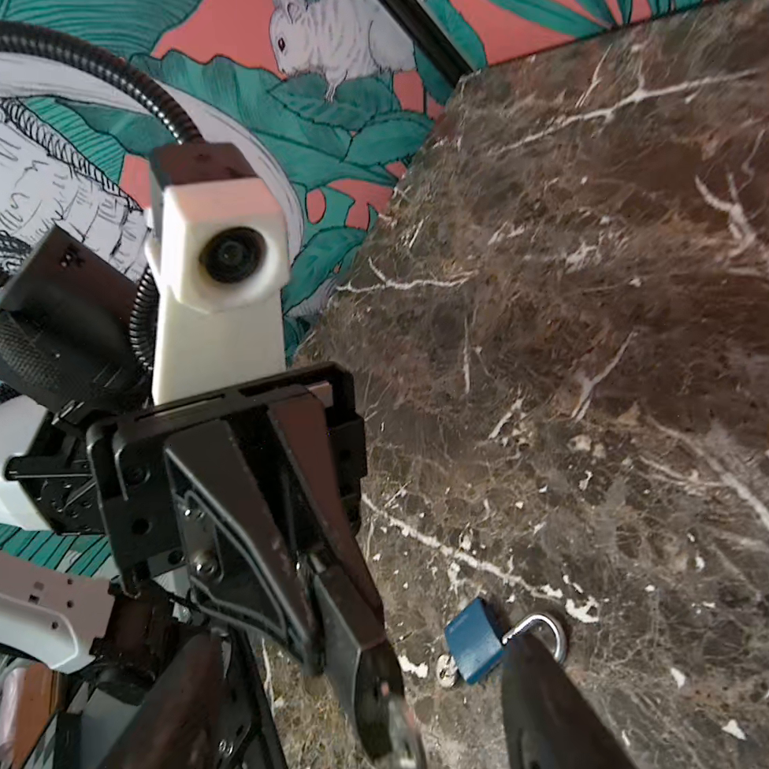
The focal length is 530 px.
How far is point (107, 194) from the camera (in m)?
0.68
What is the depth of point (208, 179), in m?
0.16
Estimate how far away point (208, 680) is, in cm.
8.6
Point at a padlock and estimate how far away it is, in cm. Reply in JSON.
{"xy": [476, 642], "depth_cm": 34.0}
